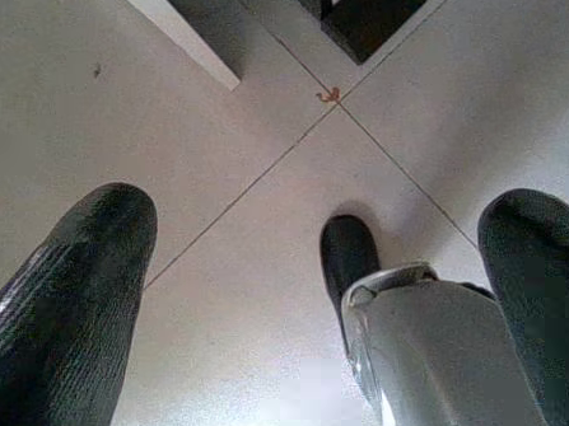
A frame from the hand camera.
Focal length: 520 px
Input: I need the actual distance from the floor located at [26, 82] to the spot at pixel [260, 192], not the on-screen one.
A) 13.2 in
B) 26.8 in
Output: A
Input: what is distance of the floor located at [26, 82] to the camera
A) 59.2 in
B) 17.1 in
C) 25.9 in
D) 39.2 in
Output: C
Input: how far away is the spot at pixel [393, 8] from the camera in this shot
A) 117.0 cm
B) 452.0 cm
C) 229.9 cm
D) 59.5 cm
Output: D
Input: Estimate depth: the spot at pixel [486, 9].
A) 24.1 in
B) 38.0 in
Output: A
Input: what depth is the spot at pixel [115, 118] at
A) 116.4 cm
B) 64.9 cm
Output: B
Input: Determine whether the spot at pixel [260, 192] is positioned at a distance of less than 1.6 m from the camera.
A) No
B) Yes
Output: B
